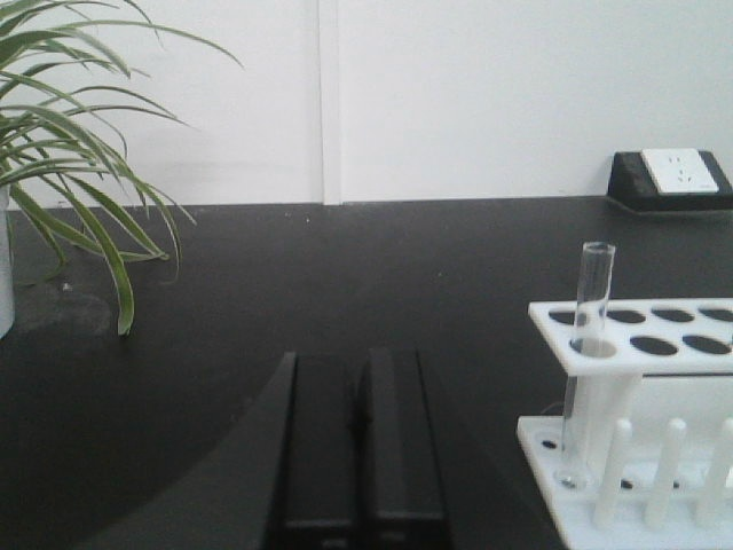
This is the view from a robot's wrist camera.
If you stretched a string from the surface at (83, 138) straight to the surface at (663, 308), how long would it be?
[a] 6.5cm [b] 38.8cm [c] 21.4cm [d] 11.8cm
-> b
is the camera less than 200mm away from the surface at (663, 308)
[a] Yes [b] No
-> b
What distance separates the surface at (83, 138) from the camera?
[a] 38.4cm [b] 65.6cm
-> a
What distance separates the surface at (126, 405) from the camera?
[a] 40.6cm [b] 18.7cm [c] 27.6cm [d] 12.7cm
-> a
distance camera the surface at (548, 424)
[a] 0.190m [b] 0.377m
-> b
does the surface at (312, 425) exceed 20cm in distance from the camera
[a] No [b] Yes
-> a
